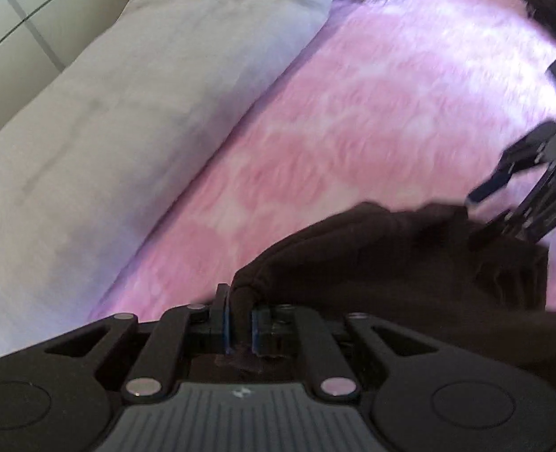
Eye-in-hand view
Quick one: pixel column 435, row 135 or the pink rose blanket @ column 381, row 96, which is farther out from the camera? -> pink rose blanket @ column 381, row 96
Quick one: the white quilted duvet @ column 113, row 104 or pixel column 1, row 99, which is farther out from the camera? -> pixel column 1, row 99
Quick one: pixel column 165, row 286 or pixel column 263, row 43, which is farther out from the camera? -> pixel column 263, row 43
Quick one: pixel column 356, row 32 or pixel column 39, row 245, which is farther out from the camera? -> pixel column 356, row 32
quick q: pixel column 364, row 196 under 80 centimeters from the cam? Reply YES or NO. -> YES
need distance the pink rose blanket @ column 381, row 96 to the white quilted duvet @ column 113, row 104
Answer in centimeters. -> 38.8
